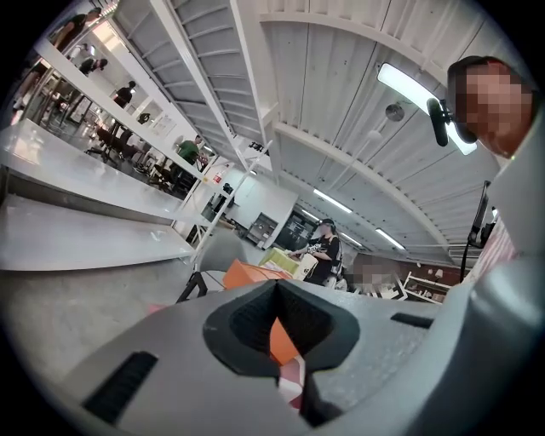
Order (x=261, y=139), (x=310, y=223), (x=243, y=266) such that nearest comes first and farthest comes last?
(x=243, y=266), (x=261, y=139), (x=310, y=223)

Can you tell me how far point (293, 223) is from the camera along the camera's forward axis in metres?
4.894

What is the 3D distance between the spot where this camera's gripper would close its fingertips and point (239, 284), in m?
0.244

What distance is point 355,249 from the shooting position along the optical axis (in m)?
4.708

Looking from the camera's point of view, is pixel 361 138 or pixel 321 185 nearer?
pixel 361 138

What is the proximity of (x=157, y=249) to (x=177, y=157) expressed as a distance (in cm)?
91.1

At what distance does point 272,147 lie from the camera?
3.083 meters

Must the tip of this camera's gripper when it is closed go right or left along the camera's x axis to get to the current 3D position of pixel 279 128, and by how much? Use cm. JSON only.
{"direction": "right", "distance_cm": 11.7}

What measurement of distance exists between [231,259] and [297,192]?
14.678ft

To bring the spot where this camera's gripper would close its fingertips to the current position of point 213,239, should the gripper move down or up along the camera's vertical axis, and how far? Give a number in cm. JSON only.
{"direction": "down", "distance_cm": 8.4}

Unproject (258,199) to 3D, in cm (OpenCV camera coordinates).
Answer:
(-61.5, -67.0, 512.3)

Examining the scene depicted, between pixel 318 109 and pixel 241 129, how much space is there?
1.297 metres

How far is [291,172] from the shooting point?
4.277 meters

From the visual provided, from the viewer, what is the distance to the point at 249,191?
5.217 m

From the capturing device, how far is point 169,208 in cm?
102.5

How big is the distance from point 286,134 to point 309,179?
1865 millimetres

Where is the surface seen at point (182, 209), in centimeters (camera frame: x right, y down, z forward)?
(-102.7, -7.2, 127.4)

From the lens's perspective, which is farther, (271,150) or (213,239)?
(271,150)

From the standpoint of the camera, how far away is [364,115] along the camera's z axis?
50.81 inches

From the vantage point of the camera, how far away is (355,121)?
1478mm

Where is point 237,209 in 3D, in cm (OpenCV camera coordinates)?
(-150.6, -26.2, 517.3)

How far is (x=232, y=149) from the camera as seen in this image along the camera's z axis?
1190 mm

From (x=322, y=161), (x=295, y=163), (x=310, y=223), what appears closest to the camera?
(x=322, y=161)

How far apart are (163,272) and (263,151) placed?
6.373 ft

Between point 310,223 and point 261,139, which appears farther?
point 310,223

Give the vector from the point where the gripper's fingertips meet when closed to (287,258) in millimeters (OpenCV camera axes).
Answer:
(204, 604, 1824)

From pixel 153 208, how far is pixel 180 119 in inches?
192.70
